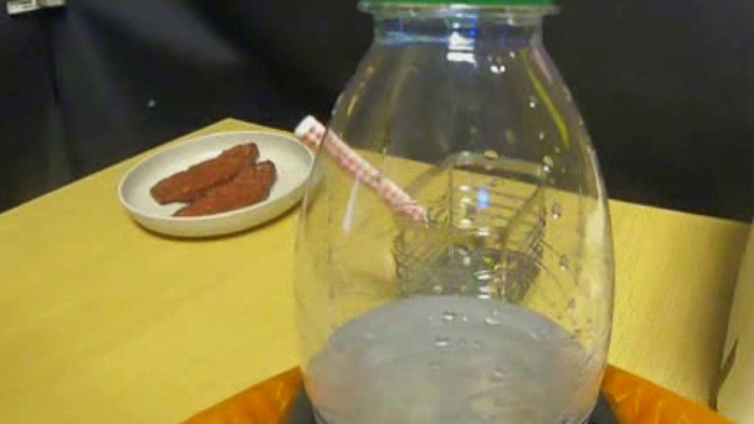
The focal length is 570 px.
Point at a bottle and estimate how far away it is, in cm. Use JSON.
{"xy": [451, 267], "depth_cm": 9.2}
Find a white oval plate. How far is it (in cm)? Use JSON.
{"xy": [280, 149], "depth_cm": 58.9}
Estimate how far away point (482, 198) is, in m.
0.092
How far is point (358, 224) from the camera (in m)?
0.094
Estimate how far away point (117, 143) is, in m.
0.914
